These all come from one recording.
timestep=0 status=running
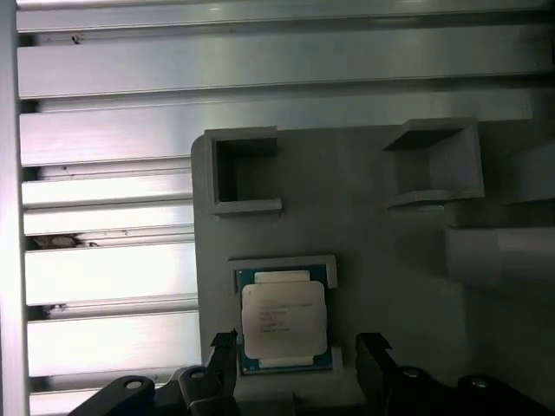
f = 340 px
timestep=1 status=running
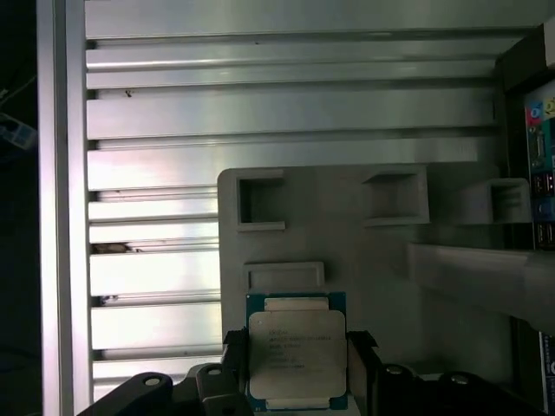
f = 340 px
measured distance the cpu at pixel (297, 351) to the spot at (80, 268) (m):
0.194
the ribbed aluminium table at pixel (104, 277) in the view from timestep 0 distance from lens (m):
0.194
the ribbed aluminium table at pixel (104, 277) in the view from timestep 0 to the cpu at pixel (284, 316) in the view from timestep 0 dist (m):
0.105
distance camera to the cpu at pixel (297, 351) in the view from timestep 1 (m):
0.143
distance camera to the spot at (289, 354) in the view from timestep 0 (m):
0.176
